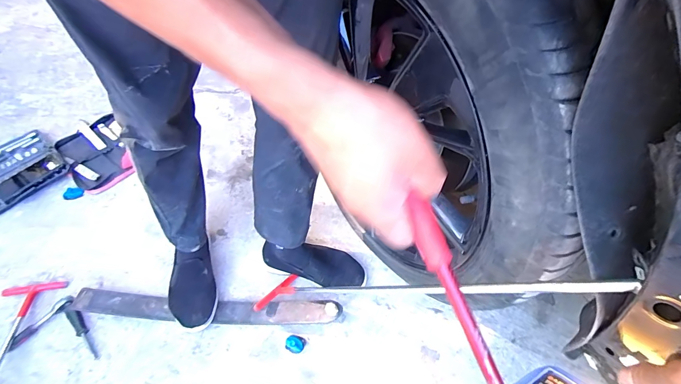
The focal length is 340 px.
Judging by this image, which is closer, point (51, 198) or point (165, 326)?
point (165, 326)

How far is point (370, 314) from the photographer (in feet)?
2.56

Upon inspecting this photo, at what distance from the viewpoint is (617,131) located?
0.30 m

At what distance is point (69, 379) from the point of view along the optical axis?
2.400 feet

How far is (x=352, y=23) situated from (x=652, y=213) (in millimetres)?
440

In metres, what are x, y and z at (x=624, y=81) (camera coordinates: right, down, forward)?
(0.231, -0.089, 0.278)

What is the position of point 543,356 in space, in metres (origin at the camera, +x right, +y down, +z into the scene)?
(0.442, 0.358, 0.745)

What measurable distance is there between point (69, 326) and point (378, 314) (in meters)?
0.71

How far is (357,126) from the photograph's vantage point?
0.20m

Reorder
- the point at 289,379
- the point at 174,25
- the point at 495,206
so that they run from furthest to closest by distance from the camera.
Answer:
1. the point at 289,379
2. the point at 495,206
3. the point at 174,25

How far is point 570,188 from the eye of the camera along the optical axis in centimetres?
33.8

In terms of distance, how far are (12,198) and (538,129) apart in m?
1.31

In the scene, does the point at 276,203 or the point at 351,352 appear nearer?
the point at 276,203

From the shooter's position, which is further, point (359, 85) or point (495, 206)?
point (495, 206)

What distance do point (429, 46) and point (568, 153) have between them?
0.19 metres

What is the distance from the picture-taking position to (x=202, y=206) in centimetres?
75.4

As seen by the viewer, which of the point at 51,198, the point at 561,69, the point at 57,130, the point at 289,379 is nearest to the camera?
the point at 561,69

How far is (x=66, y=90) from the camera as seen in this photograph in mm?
1276

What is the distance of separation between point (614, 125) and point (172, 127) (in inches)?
21.12

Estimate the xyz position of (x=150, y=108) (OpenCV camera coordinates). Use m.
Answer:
(-0.261, -0.114, 0.469)

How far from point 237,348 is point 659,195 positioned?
0.77 meters

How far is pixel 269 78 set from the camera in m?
0.19

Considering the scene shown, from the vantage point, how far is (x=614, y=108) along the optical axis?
0.29 metres
